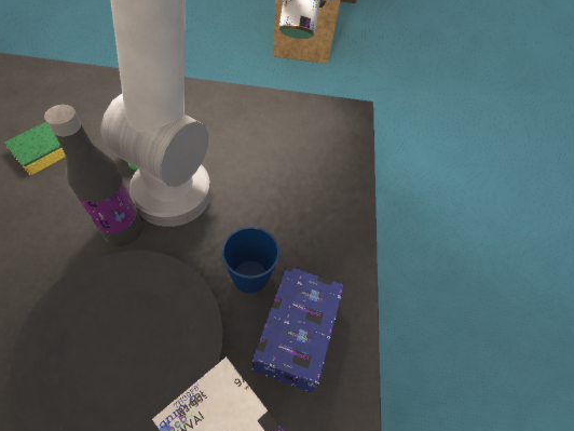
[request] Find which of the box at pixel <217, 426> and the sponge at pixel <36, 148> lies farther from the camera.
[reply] The sponge
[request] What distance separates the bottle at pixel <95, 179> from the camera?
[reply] 17.3 in
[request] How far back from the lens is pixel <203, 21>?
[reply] 77.8 in
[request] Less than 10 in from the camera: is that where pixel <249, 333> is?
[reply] No
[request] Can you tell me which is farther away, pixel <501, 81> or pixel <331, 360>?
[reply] Pixel <501, 81>
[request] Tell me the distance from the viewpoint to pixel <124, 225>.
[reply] 20.6 in
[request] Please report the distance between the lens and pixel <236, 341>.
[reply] 19.5 in
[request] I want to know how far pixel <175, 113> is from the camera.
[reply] 18.0 in
